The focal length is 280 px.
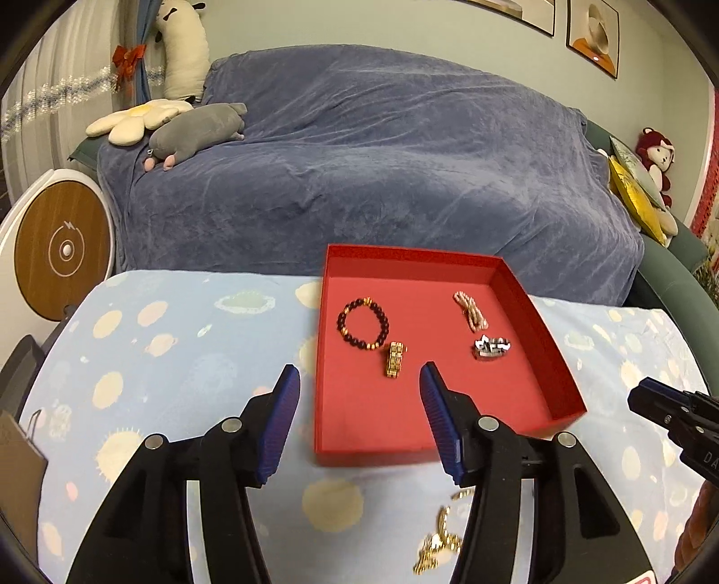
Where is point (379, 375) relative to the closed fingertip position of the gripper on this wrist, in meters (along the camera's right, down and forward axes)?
(0.018, 0.035, 0.127)

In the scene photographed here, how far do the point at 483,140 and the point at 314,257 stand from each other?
844mm

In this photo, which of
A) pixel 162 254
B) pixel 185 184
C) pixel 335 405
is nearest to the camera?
pixel 335 405

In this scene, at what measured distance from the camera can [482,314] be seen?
331mm

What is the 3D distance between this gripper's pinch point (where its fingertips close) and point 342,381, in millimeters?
126

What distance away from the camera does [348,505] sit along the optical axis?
0.167m

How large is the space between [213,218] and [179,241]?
0.164 metres

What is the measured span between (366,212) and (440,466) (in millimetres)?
662

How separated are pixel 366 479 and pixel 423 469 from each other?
0.152 feet

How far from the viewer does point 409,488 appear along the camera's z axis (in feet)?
0.590

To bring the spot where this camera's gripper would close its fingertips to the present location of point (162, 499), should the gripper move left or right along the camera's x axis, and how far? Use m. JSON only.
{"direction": "left", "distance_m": 0.050}

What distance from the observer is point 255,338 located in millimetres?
275

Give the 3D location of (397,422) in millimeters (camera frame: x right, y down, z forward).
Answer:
(31, 104, 223)

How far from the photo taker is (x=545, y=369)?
0.816ft

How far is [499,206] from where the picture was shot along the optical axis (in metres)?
0.718

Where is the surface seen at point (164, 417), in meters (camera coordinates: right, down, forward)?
(-0.181, 0.106, 0.193)

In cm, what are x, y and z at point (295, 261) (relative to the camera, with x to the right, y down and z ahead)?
(-19.8, -12.3, 81.7)

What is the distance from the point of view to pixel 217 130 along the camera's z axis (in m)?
0.804

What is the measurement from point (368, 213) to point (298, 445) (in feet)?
2.126

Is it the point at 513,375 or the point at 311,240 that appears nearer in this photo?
the point at 513,375

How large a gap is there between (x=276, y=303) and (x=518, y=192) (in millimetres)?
858

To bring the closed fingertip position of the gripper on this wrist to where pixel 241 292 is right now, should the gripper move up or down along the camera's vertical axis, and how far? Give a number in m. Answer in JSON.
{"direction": "up", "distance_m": 0.047}

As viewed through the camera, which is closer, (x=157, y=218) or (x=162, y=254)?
(x=157, y=218)

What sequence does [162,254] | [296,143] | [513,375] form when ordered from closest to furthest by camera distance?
[513,375] < [162,254] < [296,143]

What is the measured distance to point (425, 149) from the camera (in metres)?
0.912

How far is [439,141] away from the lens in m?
0.927

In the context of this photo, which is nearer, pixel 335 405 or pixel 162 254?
pixel 335 405
